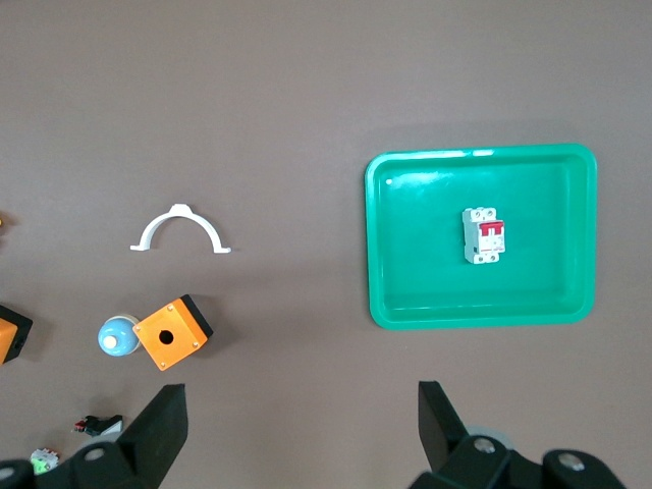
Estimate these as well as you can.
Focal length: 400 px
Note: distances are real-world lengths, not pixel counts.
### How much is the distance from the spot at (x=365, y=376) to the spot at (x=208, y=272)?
~29.8 cm.

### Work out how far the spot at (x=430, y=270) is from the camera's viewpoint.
~60.7 cm.

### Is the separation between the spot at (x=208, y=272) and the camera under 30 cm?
No.

